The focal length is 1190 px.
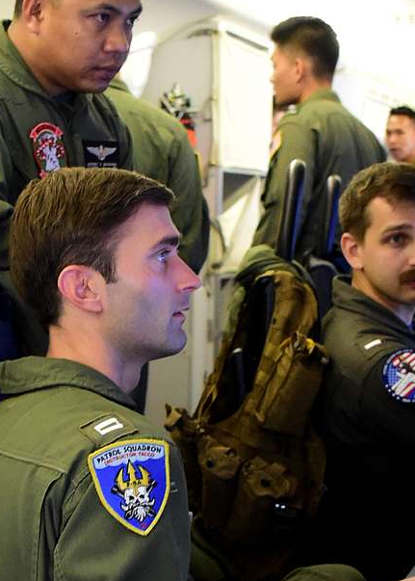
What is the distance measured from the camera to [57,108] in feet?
7.76

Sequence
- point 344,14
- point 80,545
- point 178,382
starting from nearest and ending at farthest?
1. point 80,545
2. point 178,382
3. point 344,14

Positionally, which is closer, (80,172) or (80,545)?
(80,545)

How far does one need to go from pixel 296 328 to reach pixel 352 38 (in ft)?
19.2

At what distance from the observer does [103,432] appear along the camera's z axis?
1.37 metres

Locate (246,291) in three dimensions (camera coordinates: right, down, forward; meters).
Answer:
(0.09, 0.00, 2.66)

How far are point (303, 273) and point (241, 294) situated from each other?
150 millimetres

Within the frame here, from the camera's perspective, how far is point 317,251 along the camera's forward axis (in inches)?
123

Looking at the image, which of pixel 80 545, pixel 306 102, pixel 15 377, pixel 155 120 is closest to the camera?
pixel 80 545

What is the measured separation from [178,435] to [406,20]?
5732 millimetres

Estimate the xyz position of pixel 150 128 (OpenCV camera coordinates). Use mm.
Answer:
(-145, -411, 3040)

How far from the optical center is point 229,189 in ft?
21.8

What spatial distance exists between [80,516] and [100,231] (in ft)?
1.61

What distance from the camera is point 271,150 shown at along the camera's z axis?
22.8ft

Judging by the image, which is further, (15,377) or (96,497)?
(15,377)

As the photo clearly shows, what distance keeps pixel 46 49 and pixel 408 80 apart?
8.10 metres

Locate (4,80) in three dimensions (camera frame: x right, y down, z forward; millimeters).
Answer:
(-389, -401, 2291)

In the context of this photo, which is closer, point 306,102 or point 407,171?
point 407,171

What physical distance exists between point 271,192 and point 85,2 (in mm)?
1630

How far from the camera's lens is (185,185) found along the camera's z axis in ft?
9.88

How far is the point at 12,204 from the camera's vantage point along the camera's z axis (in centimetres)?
225

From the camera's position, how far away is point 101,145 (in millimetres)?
2424

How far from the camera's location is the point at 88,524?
1298 mm
